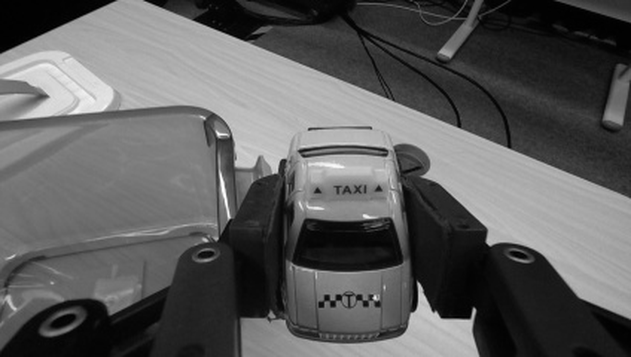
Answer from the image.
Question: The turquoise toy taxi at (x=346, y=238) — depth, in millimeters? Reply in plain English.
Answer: Somewhere near 84 mm.

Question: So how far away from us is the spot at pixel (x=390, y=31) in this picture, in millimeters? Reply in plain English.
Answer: About 1734 mm from the camera.

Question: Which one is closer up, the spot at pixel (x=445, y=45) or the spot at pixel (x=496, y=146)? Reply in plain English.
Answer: The spot at pixel (x=496, y=146) is closer.

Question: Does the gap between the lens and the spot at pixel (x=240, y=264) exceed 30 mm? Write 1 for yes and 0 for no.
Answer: 1

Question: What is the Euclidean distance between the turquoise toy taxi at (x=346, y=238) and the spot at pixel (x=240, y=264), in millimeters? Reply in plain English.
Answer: Estimated: 28 mm.

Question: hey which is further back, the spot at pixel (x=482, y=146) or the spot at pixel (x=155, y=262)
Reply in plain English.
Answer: The spot at pixel (x=482, y=146) is farther.

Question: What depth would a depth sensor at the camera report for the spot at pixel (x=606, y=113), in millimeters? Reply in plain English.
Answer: That's 1416 mm.

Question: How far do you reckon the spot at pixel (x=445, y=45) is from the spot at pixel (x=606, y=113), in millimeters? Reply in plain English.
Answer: Somewhere around 764 mm.

